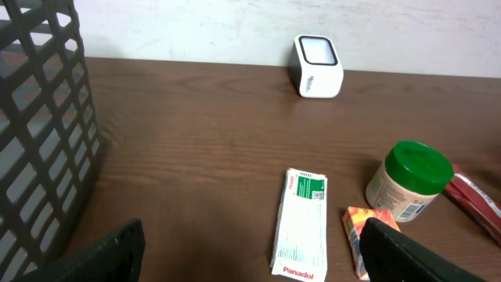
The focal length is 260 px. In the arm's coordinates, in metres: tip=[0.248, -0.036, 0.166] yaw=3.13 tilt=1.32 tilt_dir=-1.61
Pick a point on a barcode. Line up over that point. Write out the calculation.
Barcode: pixel (412, 207)
Where the gripper would land: below the picture
Offset right in the picture ≈ 0.204 m
Offset up in the picture ≈ 0.121 m
Picture right, in the arm's axes = (cos(yaw), sin(yaw)) = (cos(3.13), sin(3.13)) = (-1.000, 0.012)
Picture up, in the arm's axes = (-sin(yaw), cos(yaw)) = (-0.012, -1.000)
Move = offset right × picture right + offset up × picture up = 0.204 × (-1.000, 0.012) + 0.121 × (-0.012, -1.000) = (-0.205, -0.119) m
Goal = tip + move = (0.248, -0.036) + (-0.205, -0.119) = (0.043, -0.155) m
Length of the move = √((-0.205)² + (-0.119)²) = 0.237 m
Lined up before moving (within 0.02 m)? 0.237 ≥ 0.02, so no
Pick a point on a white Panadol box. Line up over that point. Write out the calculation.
White Panadol box: pixel (300, 250)
Where the gripper would land: below the picture
Offset right in the picture ≈ 0.070 m
Offset up in the picture ≈ 0.073 m
Picture right, in the arm's axes = (cos(yaw), sin(yaw)) = (cos(3.13), sin(3.13)) = (-1.000, 0.012)
Picture up, in the arm's axes = (-sin(yaw), cos(yaw)) = (-0.012, -1.000)
Move = offset right × picture right + offset up × picture up = 0.070 × (-1.000, 0.012) + 0.073 × (-0.012, -1.000) = (-0.071, -0.072) m
Goal = tip + move = (0.248, -0.036) + (-0.071, -0.072) = (0.177, -0.108) m
Length of the move = √((-0.071)² + (-0.072)²) = 0.101 m
Lined up before moving (within 0.02 m)? 0.101 ≥ 0.02, so no
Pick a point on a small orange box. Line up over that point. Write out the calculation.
Small orange box: pixel (357, 215)
Where the gripper would land: below the picture
Offset right in the picture ≈ 0.140 m
Offset up in the picture ≈ 0.115 m
Picture right, in the arm's axes = (cos(yaw), sin(yaw)) = (cos(3.13), sin(3.13)) = (-1.000, 0.012)
Picture up, in the arm's axes = (-sin(yaw), cos(yaw)) = (-0.012, -1.000)
Move = offset right × picture right + offset up × picture up = 0.140 × (-1.000, 0.012) + 0.115 × (-0.012, -1.000) = (-0.141, -0.113) m
Goal = tip + move = (0.248, -0.036) + (-0.141, -0.113) = (0.107, -0.149) m
Length of the move = √((-0.141)² + (-0.113)²) = 0.181 m
Lined up before moving (within 0.02 m)? 0.181 ≥ 0.02, so no
